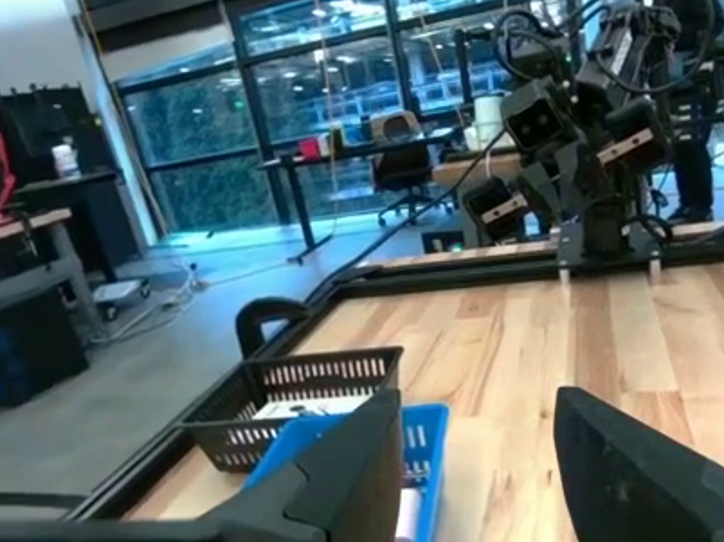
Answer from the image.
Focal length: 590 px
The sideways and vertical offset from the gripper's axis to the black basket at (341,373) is 9.4 cm to the left and 18.0 cm down.
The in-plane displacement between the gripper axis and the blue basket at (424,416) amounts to 1.6 cm to the left and 14.2 cm down.
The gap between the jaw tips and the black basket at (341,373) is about 44.0 cm.
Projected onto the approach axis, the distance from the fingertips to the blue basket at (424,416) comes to 24.7 cm.
